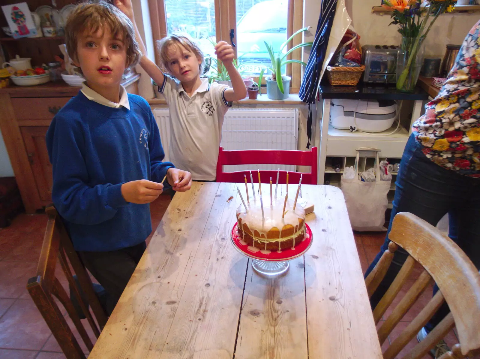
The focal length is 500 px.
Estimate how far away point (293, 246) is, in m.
1.596
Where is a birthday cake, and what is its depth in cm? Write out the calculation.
Pixel: (271, 224)
Opposite edges: (237, 223), (304, 225)
Apparent size = sqrt((304 - 237)^2 + (225 - 223)^2) = 67 px
True size ≈ 21.3 cm
Depth = focal length * true size / apparent size = 500 * 21.3 / 67 = 159.0 cm
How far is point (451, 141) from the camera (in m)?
1.800
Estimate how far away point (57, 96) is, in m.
2.942
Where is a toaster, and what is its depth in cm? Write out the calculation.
Pixel: (380, 63)
Opposite edges: (379, 45), (381, 82)
Apparent size = sqrt((381 - 379)^2 + (82 - 45)^2) = 37 px
True size ≈ 21.1 cm
Depth = focal length * true size / apparent size = 500 * 21.1 / 37 = 285.1 cm
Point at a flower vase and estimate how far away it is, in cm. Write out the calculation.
Pixel: (409, 63)
Opposite edges: (403, 92), (415, 37)
Apparent size = sqrt((415 - 403)^2 + (92 - 37)^2) = 56 px
True size ≈ 30.1 cm
Depth = focal length * true size / apparent size = 500 * 30.1 / 56 = 268.8 cm
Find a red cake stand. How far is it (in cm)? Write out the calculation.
Pixel: (271, 257)
Opposite edges: (235, 248), (309, 247)
Apparent size = sqrt((309 - 235)^2 + (248 - 247)^2) = 74 px
True size ≈ 23.8 cm
Depth = focal length * true size / apparent size = 500 * 23.8 / 74 = 160.8 cm
